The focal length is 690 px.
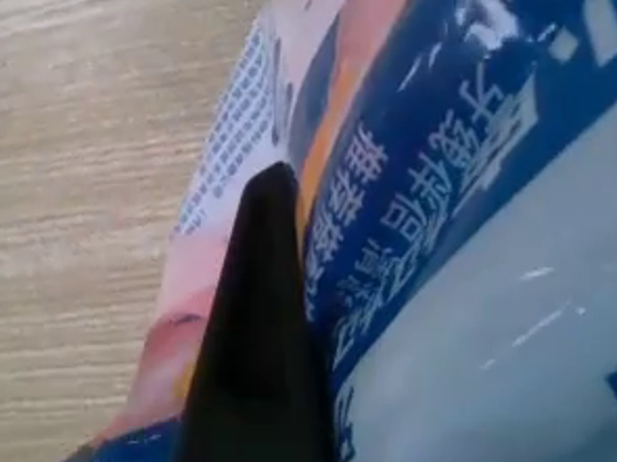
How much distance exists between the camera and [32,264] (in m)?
0.226

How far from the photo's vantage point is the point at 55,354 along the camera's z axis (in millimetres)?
235

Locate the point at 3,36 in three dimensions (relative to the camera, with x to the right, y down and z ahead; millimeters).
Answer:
(-95, -61, 205)

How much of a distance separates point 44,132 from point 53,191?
0.019 meters

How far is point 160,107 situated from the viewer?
0.202 meters

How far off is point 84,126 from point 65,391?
97 millimetres

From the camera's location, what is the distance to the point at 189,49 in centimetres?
19.6

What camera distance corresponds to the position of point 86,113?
0.207 metres

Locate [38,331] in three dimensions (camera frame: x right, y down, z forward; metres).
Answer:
(-0.095, 0.036, 0.233)

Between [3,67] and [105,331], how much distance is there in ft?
0.305

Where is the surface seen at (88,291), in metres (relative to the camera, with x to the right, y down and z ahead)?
(-0.074, 0.021, 0.225)

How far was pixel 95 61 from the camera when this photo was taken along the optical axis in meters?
0.202

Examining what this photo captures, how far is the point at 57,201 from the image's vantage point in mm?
217

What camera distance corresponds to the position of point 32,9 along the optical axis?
0.659ft

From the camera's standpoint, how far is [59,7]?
0.199 meters
